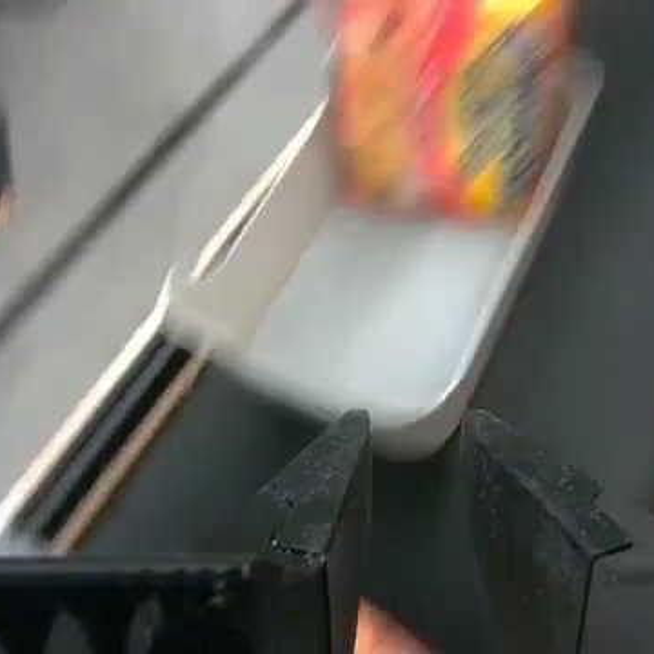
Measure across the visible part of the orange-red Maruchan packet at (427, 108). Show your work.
Actual size ≈ 11.2 cm
Edge pixels: (335, 108), (554, 108)
Apparent size = 554 − 335 = 219 px
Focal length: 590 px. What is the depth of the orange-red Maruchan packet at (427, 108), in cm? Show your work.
Distance from the camera = focal length × actual size ÷ apparent size = 590 × 11.2 ÷ 219 = 30.2 cm
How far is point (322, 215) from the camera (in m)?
0.351
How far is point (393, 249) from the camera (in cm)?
33.8
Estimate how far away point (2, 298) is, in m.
1.517
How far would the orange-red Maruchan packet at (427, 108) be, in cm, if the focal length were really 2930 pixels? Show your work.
Distance from the camera = focal length × actual size ÷ apparent size = 2930 × 11.2 ÷ 219 = 149.8 cm
